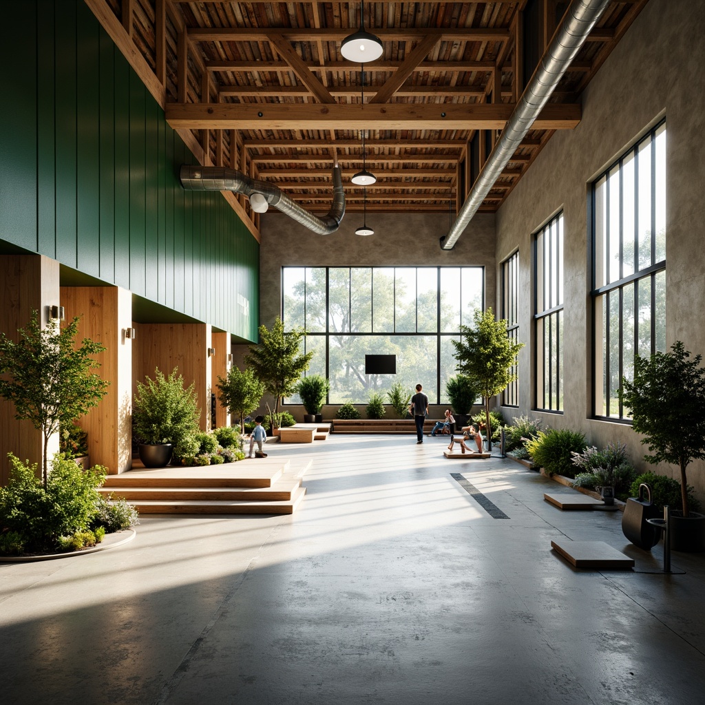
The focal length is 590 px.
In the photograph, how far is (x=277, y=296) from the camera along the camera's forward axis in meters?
22.3

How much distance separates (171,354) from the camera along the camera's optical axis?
13641mm

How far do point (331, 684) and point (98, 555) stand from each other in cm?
356

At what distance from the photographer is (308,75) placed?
35.4 feet

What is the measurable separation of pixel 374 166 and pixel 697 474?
1375 cm

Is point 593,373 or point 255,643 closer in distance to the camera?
point 255,643

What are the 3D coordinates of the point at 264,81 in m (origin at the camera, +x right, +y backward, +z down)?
(-1.97, -13.17, -6.03)

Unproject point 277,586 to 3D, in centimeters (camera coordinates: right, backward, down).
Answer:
(-63, -496, 196)

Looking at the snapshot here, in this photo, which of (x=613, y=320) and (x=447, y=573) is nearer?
(x=447, y=573)

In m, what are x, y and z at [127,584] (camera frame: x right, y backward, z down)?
(-1.90, -5.01, 1.97)

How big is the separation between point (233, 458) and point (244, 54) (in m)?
8.08

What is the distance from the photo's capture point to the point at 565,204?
43.2 feet

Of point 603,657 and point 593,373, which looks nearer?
point 603,657

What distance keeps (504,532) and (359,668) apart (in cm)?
384

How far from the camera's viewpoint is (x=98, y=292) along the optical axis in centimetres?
866

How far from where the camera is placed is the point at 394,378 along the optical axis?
121 ft

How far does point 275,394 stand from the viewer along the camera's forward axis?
58.3 feet

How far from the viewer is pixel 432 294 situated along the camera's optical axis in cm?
4034

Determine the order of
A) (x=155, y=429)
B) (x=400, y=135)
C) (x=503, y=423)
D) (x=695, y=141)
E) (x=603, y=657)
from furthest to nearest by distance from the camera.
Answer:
(x=503, y=423) → (x=400, y=135) → (x=155, y=429) → (x=695, y=141) → (x=603, y=657)

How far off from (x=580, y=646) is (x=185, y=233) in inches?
400

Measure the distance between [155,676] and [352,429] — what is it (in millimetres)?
18184

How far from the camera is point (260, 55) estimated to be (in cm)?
1198

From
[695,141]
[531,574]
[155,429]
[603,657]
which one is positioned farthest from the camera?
[155,429]
